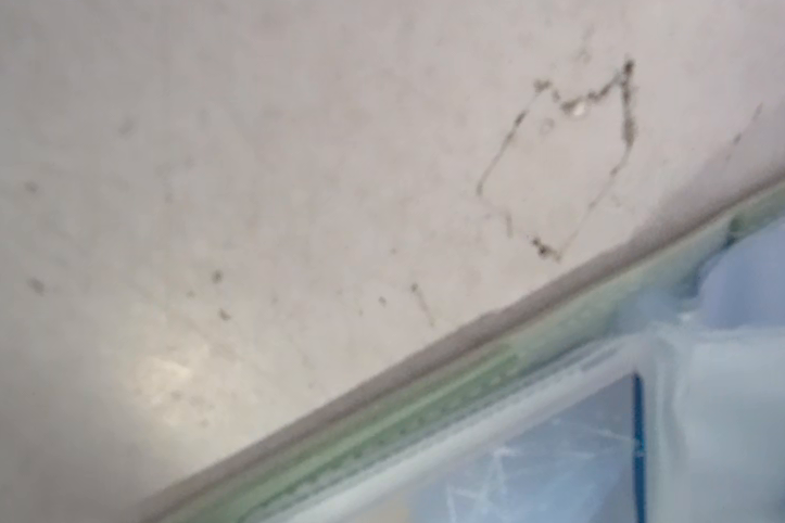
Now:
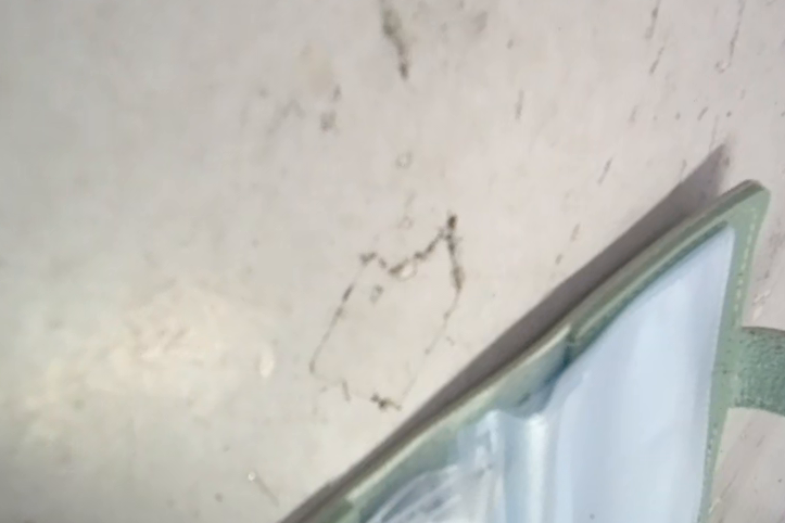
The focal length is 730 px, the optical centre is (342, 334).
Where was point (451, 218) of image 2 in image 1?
[628, 63]
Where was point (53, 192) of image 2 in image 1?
out of view
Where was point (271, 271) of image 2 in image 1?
[451, 74]
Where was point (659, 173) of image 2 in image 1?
out of view
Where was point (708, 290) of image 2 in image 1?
out of view
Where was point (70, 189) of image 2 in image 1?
out of view
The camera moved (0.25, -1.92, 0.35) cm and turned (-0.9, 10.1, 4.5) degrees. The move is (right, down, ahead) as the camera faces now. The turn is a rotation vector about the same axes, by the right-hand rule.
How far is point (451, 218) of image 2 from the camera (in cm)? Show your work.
Match in image 1: (628, 63)
Lens distortion: small, but non-square pixels can throw off triangulation
Depth by eye: about 8.1 cm
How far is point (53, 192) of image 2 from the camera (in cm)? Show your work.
Match in image 1: out of view, so can't triangulate
Depth by eye: about 5.1 cm
